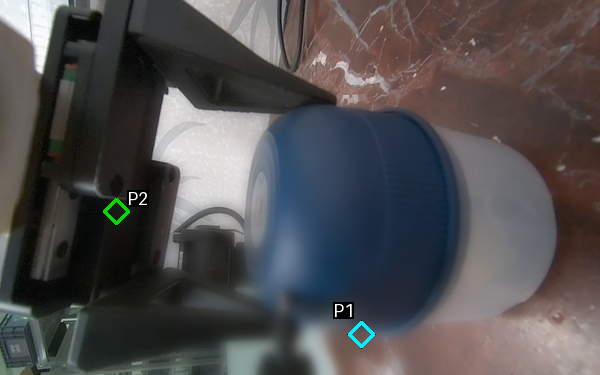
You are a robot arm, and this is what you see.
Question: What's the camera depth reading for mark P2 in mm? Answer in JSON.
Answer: {"answer_mm": 117}

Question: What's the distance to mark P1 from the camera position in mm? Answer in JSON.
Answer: {"answer_mm": 242}

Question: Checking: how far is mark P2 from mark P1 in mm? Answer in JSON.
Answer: {"answer_mm": 205}

